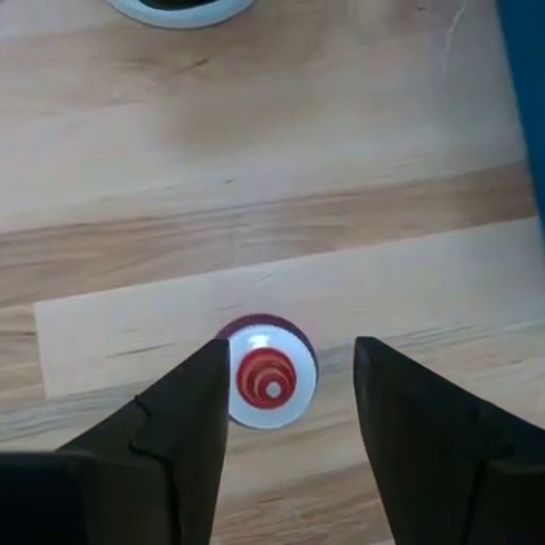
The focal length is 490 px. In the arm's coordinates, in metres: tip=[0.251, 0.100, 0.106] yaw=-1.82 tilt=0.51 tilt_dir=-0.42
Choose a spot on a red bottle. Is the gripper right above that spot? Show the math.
Red bottle: at (268, 376)
Where the gripper would land: (285, 361)
Gap right in the picture ≈ -0.004 m
Gap up in the picture ≈ -0.003 m
Picture right, in the arm's axes = (cos(yaw), sin(yaw)) = (cos(-1.82), sin(-1.82)) = (-0.247, -0.969)
Picture up, in the arm's axes = (-sin(yaw), cos(yaw)) = (0.969, -0.247)
Move = gap right * picture right + gap up * picture up = -0.004 * (-0.247, -0.969) + (-0.003) * (0.969, -0.247) = (-0.002, 0.005) m
New position = tip + move = (0.251, 0.100) + (-0.002, 0.005) = (0.249, 0.105) m
Length of the move = sqrt((-0.002)^2 + 0.005^2) = 0.005 m
Lined up (within 0.02 m)? 0.005 < 0.02, so yes
